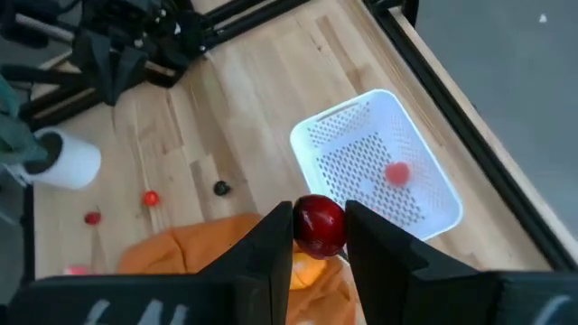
Please report the distance between the lens and the white tupperware seen at [424, 171]. Answer in a sentence.
The camera sees the white tupperware seen at [424, 171] at a depth of 14.7 in.

Based on this photo, what's the distance between the glossy dark-red cherry seen at [318, 225] and the white tupperware seen at [424, 171]? Answer in a sentence.
The direct distance between the glossy dark-red cherry seen at [318, 225] and the white tupperware seen at [424, 171] works out to 12.4 in.

Give the depth of the glossy dark-red cherry seen at [318, 225] relative to the camera. Answer in a sentence.
Measured from the camera, the glossy dark-red cherry seen at [318, 225] is 3.9 in away.

